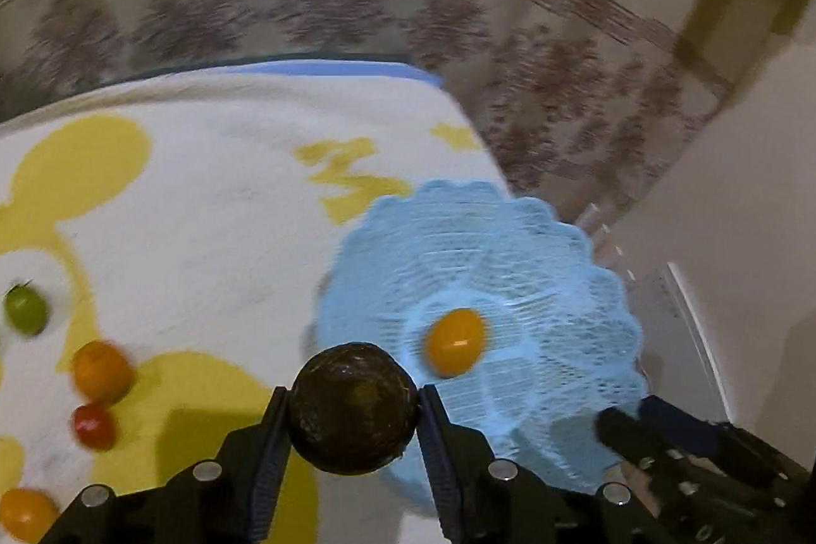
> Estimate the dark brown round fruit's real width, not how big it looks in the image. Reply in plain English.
Close to 3.8 centimeters.
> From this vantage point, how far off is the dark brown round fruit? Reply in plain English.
Roughly 10.4 centimeters.
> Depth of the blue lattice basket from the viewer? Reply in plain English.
Depth: 26.4 centimeters.
